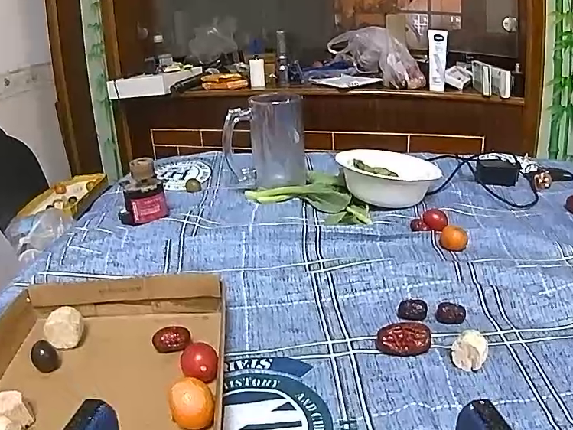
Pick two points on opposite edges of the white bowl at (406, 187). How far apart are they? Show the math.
Actual size: about 11.8 cm
Edge pixels: (343, 173), (430, 185)
Apparent size = sqrt((430 - 343)^2 + (185 - 173)^2) = 88 px
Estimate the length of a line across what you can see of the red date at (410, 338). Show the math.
Actual size: about 4.4 cm
Edge pixels: (376, 338), (431, 338)
Apparent size = 431 - 376 = 55 px
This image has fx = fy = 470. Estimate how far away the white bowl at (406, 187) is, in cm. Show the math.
Depth = focal length * actual size / apparent size = 470 * 11.8 / 88 = 63.0 cm
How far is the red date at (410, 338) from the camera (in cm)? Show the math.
Depth = focal length * actual size / apparent size = 470 * 4.4 / 55 = 37.6 cm
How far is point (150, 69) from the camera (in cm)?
139.7
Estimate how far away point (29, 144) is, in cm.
152.5
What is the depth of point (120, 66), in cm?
130.4
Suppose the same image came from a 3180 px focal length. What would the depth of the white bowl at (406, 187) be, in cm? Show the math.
Depth = focal length * actual size / apparent size = 3180 * 11.8 / 88 = 426.4 cm
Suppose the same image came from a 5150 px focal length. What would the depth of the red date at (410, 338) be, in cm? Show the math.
Depth = focal length * actual size / apparent size = 5150 * 4.4 / 55 = 412.0 cm
